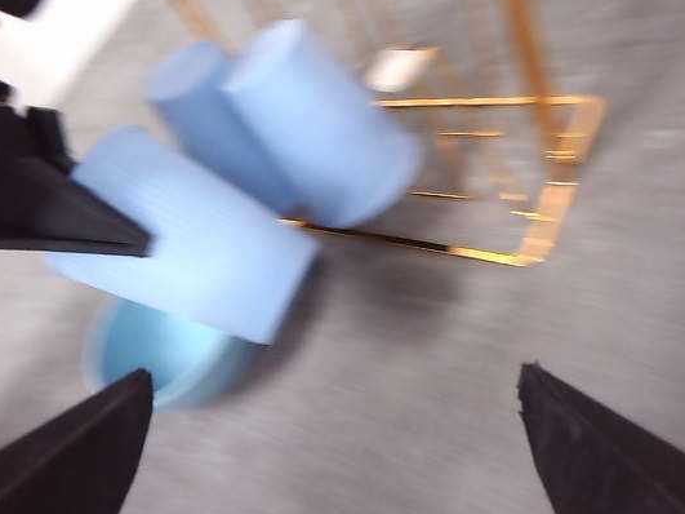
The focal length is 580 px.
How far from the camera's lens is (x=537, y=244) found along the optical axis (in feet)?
1.115

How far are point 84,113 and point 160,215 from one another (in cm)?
63.8

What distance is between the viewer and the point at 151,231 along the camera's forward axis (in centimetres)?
24.3

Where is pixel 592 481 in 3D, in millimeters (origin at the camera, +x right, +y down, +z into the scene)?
(40, 36, 94)

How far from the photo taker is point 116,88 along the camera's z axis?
2.559 feet

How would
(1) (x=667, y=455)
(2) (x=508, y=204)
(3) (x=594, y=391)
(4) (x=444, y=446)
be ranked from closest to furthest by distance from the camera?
1. (1) (x=667, y=455)
2. (3) (x=594, y=391)
3. (4) (x=444, y=446)
4. (2) (x=508, y=204)

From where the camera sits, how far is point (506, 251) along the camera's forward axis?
34.8 cm

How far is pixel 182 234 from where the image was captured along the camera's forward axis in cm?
24.7

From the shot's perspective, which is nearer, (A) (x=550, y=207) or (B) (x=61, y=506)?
(B) (x=61, y=506)

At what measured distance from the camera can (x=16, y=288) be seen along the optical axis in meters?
0.614

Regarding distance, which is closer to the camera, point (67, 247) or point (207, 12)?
point (67, 247)

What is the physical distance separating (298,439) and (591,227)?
20.9 centimetres

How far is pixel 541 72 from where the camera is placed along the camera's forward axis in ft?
0.949

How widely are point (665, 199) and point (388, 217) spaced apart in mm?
168

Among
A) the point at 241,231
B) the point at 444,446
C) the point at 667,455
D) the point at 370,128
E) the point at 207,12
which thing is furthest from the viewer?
the point at 207,12

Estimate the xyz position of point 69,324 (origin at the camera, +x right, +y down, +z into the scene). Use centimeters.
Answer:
(-25.0, 6.2, 53.1)

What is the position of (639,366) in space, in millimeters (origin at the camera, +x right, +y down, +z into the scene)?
(141, 52, 280)

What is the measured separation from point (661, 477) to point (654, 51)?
0.370 meters

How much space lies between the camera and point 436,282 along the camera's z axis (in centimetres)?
36.1

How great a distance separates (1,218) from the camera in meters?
0.228

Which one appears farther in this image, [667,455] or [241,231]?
[241,231]

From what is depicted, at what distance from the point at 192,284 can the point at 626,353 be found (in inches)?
8.20

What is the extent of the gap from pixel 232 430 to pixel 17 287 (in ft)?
1.218
